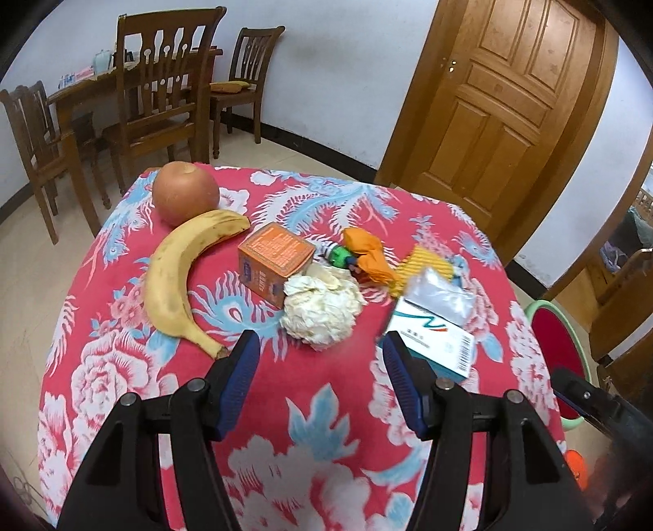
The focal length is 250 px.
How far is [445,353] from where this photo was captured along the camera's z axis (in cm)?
19.0

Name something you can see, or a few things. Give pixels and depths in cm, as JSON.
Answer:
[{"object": "red floral tablecloth", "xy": [327, 384], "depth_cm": 17.6}, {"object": "crumpled paper ball", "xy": [320, 309], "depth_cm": 16.6}, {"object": "flowery tablecloth", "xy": [327, 409], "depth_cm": 16.3}]

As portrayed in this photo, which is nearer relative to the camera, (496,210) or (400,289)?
(400,289)

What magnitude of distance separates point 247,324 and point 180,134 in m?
1.02

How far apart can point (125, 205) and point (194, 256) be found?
0.17 meters

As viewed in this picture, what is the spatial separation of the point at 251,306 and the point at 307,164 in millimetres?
1540

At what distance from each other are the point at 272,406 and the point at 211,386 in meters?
0.10

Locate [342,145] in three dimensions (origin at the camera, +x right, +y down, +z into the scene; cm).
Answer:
(11.4, -80.2, 146.7)

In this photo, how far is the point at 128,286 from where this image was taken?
7.19 inches

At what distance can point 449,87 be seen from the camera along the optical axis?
103.1 cm

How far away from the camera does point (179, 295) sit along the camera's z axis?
167mm

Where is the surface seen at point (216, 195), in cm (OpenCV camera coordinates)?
(-11.5, -8.1, 24.1)

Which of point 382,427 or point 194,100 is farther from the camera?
point 194,100

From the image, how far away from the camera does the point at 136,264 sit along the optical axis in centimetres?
19.9

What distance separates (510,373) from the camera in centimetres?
20.9

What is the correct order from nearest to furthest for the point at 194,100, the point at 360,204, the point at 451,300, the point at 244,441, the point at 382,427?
the point at 244,441, the point at 382,427, the point at 451,300, the point at 360,204, the point at 194,100

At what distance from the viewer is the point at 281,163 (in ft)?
4.97

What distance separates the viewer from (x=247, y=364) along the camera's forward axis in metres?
0.10
